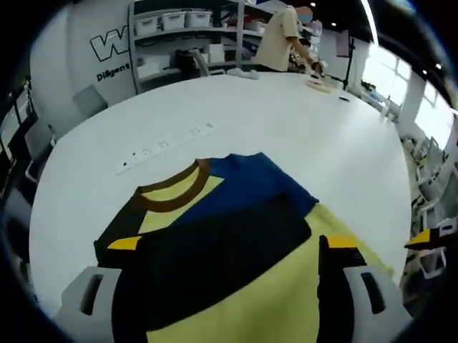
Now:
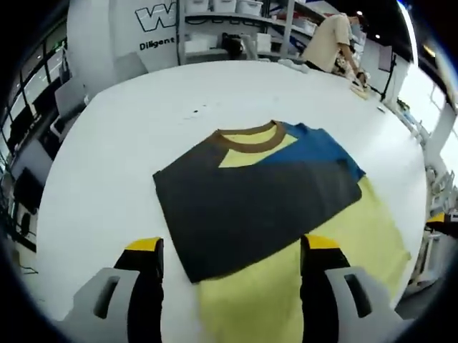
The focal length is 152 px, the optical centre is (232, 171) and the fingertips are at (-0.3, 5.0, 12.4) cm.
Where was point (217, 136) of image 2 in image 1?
[138, 196]
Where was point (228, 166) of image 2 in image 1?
[145, 232]
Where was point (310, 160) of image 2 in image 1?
[237, 206]
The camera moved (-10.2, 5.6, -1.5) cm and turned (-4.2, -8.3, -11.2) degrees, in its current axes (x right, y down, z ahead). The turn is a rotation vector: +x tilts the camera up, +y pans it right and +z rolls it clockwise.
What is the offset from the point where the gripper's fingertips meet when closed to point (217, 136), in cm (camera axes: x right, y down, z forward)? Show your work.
Same point in image 1: (138, 196)
Lens distortion: too large to triangulate
Depth by eye ≈ 25.1 cm
Right of the camera = (x - centre x) * depth / focal length = (217 - 232) * 25.1 / 152 = -2.5 cm
Down from the camera = (y - centre y) * depth / focal length = (136 - 171) * 25.1 / 152 = -5.8 cm
From the fingertips = (right, down, depth) - fingertips = (-2.5, -5.8, 25.1) - (-0.3, 5.0, 12.4) = (-2.2, -10.8, 12.7) cm
Between the fingers? no
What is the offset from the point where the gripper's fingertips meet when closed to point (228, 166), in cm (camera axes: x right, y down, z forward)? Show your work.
Same point in image 1: (145, 232)
Lens distortion: too large to triangulate
Depth by eye ≈ 21.3 cm
Right of the camera = (x - centre x) * depth / focal length = (228 - 232) * 21.3 / 152 = -0.6 cm
Down from the camera = (y - centre y) * depth / focal length = (166 - 171) * 21.3 / 152 = -0.7 cm
From the fingertips = (right, down, depth) - fingertips = (-0.6, -0.7, 21.3) - (-0.3, 5.0, 12.4) = (-0.3, -5.7, 8.9) cm
Between the fingers? no
